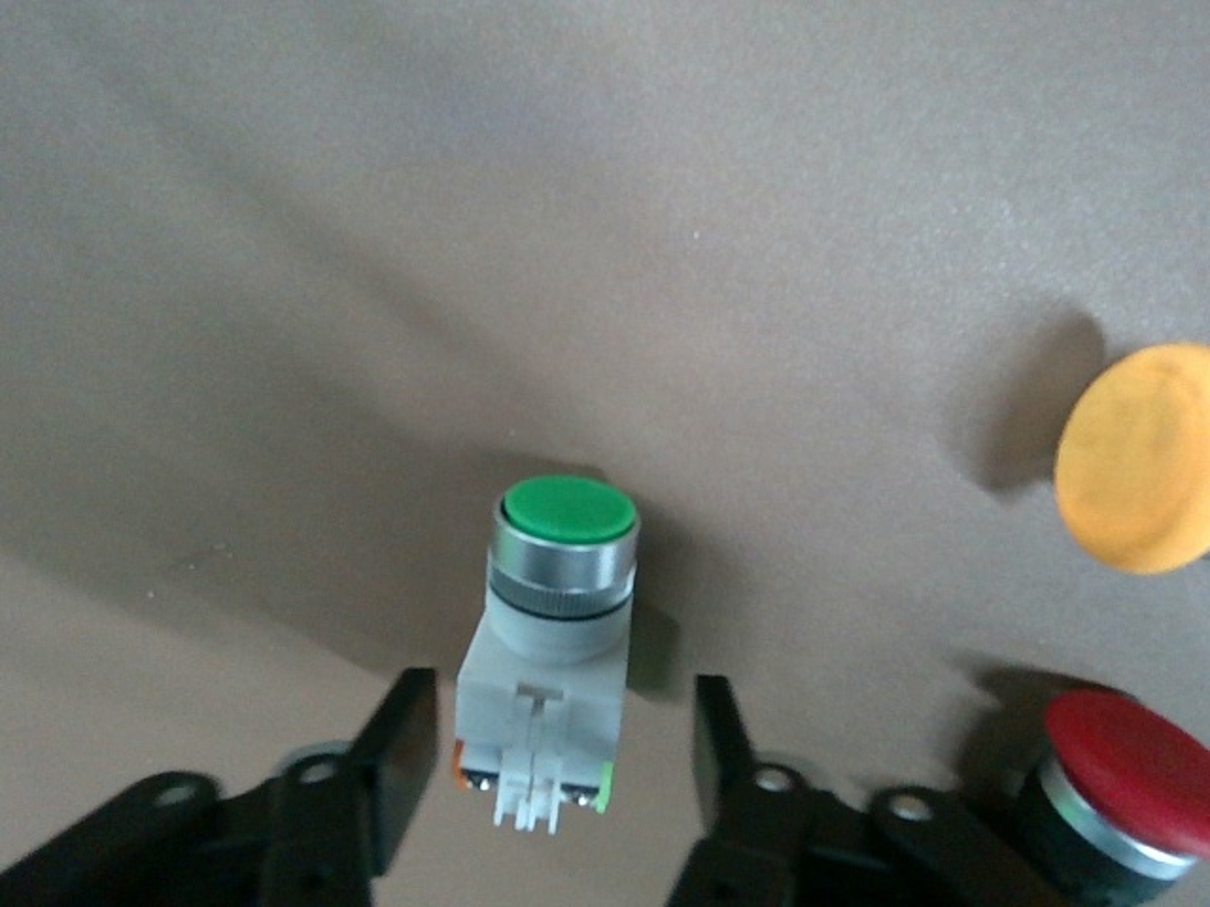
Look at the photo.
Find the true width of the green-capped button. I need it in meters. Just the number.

0.029

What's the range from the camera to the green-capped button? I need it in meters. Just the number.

0.126

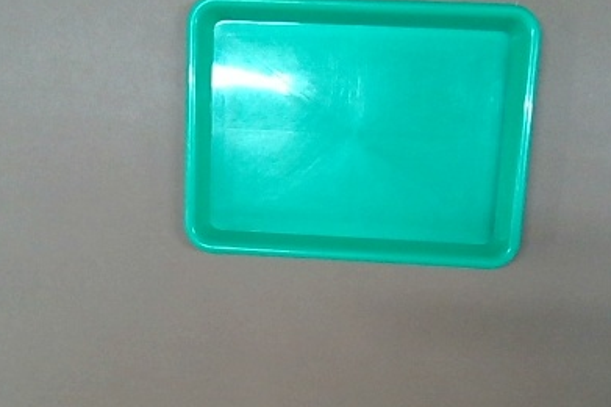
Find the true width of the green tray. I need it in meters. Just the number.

0.339

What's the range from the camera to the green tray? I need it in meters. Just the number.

0.616

